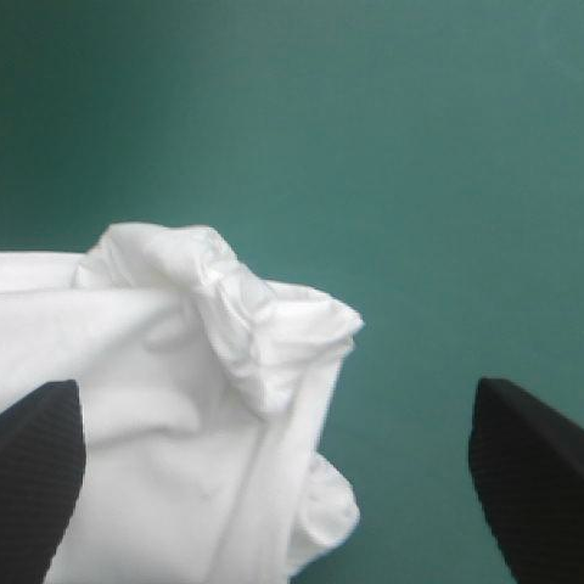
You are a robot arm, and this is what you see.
- Give the two-axis move, ignoring depth, that centers the gripper on the plain teal-green cover near 436,163. I need it in centimeters.
- The move is 8.9cm right and 0.9cm up.
